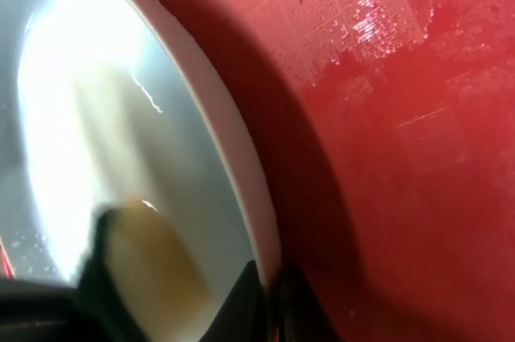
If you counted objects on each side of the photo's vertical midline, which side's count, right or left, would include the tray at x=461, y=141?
Right
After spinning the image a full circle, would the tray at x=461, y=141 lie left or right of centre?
Right
